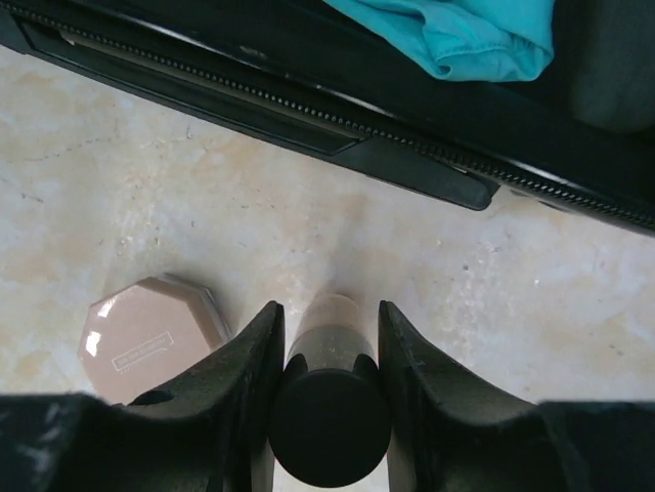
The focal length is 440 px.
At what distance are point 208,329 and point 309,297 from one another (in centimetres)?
5.3

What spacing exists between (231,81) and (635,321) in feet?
0.734

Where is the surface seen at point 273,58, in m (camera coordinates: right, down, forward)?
(-0.014, -0.050, 0.120)

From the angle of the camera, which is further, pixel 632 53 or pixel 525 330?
pixel 525 330

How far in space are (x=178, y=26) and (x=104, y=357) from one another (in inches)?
6.35

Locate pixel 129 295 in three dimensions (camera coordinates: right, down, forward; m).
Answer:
(-0.093, 0.023, 0.211)

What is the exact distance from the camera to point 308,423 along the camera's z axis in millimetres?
96

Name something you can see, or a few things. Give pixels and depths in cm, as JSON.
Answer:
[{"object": "beige octagonal compact", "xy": [149, 333], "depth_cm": 21.0}, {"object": "beige bottle", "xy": [326, 343], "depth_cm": 11.6}]

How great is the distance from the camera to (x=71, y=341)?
246 millimetres

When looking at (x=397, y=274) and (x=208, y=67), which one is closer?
(x=208, y=67)

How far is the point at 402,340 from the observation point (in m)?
0.103

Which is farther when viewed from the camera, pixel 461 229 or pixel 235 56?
pixel 461 229

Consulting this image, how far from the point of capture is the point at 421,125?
0.117 m

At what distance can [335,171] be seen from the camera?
0.226 metres

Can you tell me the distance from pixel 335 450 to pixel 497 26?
139mm

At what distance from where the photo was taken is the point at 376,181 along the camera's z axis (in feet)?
0.735

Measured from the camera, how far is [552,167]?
0.371 feet

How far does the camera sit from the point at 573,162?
0.120m
